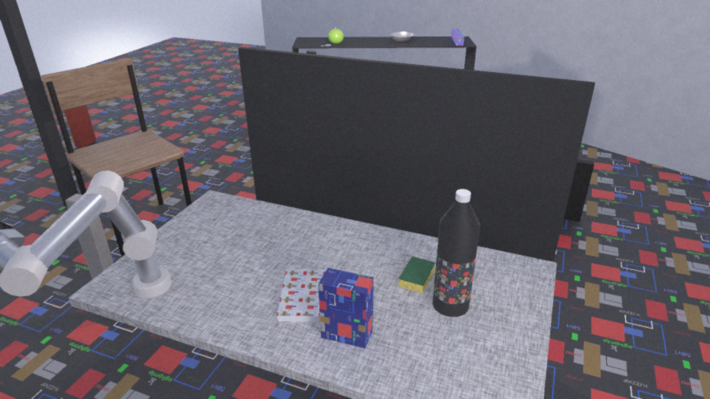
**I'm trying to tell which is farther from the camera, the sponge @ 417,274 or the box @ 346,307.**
the sponge

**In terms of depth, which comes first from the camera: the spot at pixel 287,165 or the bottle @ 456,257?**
The bottle @ 456,257 is closest.

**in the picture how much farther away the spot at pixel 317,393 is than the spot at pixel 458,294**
0.678 meters farther.

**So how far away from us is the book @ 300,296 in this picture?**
Depth: 1.241 meters.

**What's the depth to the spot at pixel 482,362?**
Somewhere near 1.085 meters.

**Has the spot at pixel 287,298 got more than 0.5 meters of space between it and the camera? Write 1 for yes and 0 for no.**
1

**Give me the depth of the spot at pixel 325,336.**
Estimated at 1.144 meters.

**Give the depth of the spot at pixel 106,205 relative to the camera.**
That's 1.130 meters.

